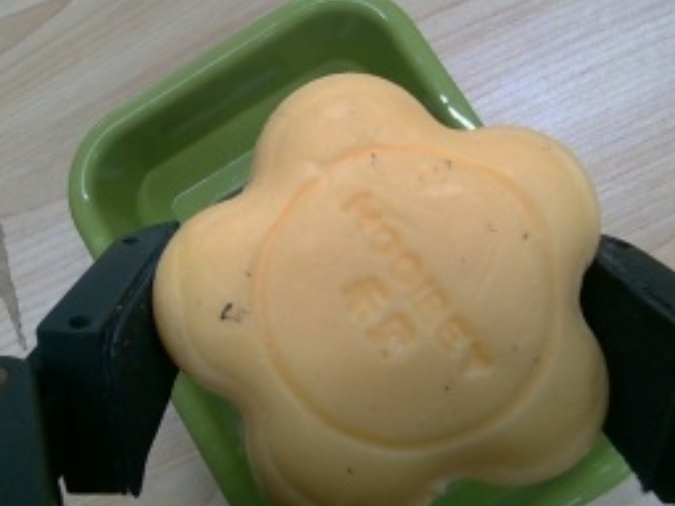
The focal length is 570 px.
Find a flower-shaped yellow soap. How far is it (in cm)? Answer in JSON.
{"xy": [367, 288], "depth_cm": 6.9}
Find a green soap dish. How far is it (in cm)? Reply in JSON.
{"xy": [162, 159], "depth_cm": 15.3}
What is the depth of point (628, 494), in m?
0.15
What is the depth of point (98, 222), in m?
0.14
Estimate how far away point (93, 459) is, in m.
0.07
